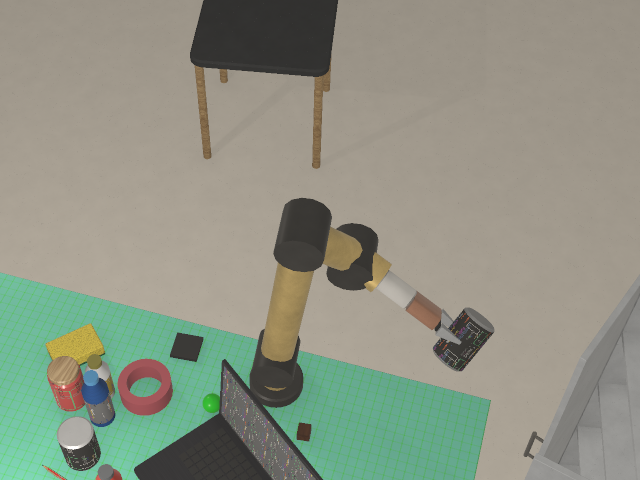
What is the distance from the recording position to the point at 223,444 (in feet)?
7.108

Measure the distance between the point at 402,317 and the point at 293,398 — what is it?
0.985m

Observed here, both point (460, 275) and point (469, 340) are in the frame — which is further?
point (460, 275)

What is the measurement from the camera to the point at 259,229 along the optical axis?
3.354 m

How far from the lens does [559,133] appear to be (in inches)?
143.82

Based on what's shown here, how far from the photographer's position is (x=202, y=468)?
83.97 inches

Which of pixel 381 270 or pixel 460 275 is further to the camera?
pixel 460 275

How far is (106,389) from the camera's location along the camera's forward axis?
2.118 m

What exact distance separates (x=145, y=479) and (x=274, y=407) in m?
0.316

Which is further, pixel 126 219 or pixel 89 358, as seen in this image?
pixel 126 219

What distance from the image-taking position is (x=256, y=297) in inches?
125.55

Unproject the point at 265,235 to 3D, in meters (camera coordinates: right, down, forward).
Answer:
(-0.179, -0.015, 3.339)

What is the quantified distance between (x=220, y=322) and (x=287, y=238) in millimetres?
1403

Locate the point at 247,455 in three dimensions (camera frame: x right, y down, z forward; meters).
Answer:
(-0.153, 0.455, 2.154)

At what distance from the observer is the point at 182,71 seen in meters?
3.801

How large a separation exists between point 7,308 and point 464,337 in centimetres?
108.8

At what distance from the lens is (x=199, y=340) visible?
91.59 inches

